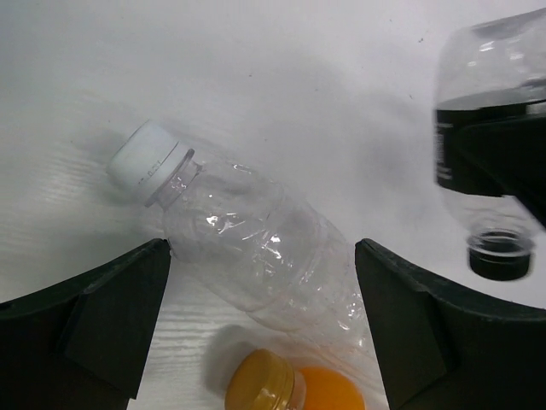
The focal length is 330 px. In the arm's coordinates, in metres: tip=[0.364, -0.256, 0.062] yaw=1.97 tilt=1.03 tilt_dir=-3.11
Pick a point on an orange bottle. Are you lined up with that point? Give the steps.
Orange bottle: pixel (285, 392)
Where the gripper would land if it went straight down: (224, 241)
Offset right in the image ≈ 0.018 m
Offset up in the image ≈ -0.075 m
Image right, in the arm's axes = (cos(yaw), sin(yaw)) = (cos(1.97), sin(1.97)) = (-0.389, 0.921)
Image up, in the arm's axes = (-sin(yaw), cos(yaw)) = (-0.921, -0.389)
Move = offset right · image right + offset up · image up = 0.018 · (-0.389, 0.921) + (-0.075) · (-0.921, -0.389) = (0.062, 0.046) m
Goal = tip + move = (0.364, -0.256) + (0.062, 0.046) = (0.426, -0.210) m
Length of the move = √(0.062² + 0.046²) = 0.077 m
Lined up (within 0.02 m)? 0.077 ≥ 0.02, so no
